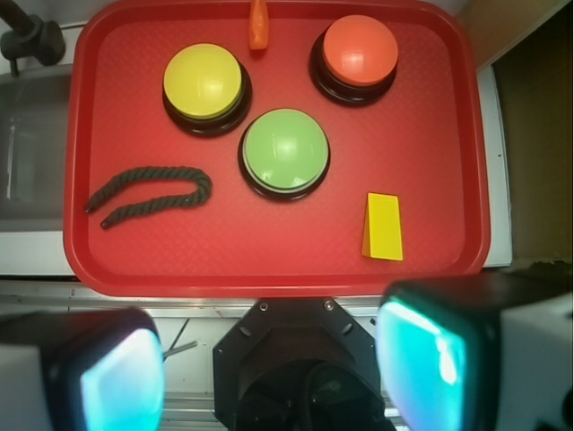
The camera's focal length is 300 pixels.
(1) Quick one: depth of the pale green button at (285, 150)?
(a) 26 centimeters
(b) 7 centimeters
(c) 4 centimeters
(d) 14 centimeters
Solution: (a) 26 centimeters
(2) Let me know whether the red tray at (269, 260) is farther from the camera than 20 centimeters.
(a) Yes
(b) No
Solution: (a) Yes
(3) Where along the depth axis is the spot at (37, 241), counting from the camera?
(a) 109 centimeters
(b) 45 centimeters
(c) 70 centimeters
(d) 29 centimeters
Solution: (d) 29 centimeters
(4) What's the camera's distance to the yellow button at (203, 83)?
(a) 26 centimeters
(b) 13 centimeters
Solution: (a) 26 centimeters
